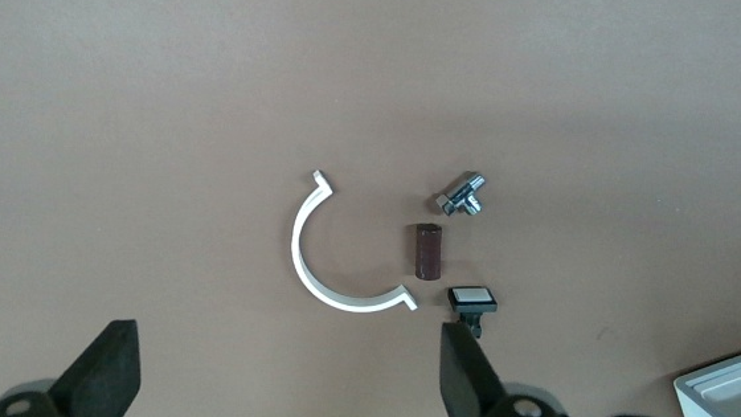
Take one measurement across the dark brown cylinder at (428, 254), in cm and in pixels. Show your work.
Real span: about 6.5 cm
Edge pixels: (428, 224), (428, 279)
Span in the image = 279 - 224 = 55 px
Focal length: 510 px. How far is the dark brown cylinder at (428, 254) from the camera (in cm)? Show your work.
Distance = focal length * real span / span in the image = 510 * 6.5 / 55 = 60.3 cm
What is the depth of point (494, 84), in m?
0.58
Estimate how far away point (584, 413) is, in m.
0.66
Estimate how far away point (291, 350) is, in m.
0.63
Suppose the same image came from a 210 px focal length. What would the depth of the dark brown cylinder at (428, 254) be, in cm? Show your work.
Distance = focal length * real span / span in the image = 210 * 6.5 / 55 = 24.8 cm
